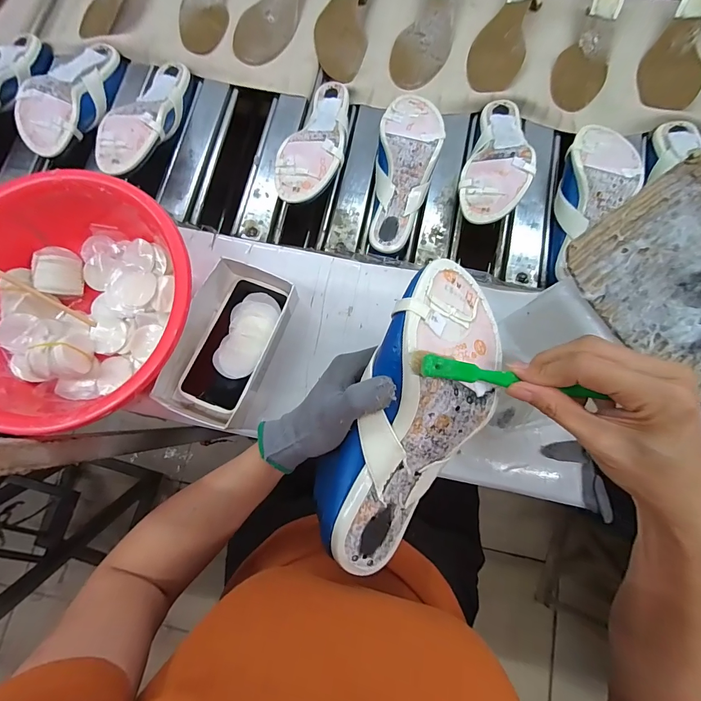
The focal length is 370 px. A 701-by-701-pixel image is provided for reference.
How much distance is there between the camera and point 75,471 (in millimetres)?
1228

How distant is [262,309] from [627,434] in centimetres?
37.1

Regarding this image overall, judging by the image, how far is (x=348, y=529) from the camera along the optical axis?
0.861ft

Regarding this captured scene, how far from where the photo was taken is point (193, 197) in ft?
1.84

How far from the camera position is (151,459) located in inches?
49.18

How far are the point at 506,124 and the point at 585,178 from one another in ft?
0.47

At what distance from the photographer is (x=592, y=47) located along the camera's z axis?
0.59 meters

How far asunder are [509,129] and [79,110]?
0.64 m

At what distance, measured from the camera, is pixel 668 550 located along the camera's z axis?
237 mm

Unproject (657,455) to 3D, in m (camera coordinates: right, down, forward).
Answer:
(0.167, 0.057, 0.205)

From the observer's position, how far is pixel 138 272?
1.554 ft

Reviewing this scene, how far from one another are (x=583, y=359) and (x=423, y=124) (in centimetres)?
44.0

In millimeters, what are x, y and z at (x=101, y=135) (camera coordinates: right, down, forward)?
(-357, -309, 511)

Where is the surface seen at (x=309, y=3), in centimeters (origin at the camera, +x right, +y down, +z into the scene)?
(-7.2, -60.5, 62.0)

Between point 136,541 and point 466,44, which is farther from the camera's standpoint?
point 466,44

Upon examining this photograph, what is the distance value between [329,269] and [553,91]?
49.6 cm

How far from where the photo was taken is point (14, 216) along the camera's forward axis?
0.42m

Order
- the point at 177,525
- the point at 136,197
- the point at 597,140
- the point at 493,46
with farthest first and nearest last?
the point at 493,46 > the point at 597,140 > the point at 136,197 > the point at 177,525

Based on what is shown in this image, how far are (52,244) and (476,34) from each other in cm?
73.1

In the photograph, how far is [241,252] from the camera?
0.50m

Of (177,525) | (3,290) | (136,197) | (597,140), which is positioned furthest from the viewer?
(597,140)

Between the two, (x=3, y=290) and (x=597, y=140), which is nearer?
(x=3, y=290)

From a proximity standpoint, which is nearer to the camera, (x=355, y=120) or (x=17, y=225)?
(x=17, y=225)
